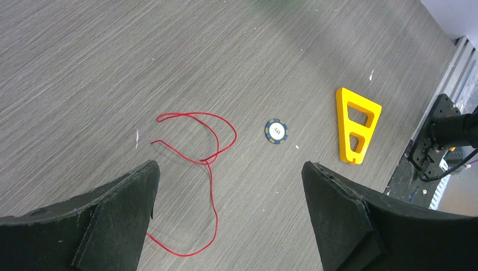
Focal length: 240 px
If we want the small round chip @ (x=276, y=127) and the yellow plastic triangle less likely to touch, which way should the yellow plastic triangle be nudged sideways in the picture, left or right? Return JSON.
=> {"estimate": "right"}
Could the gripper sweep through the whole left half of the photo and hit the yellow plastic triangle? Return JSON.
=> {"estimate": "no"}
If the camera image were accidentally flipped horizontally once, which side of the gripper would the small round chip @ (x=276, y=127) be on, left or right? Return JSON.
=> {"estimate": "left"}
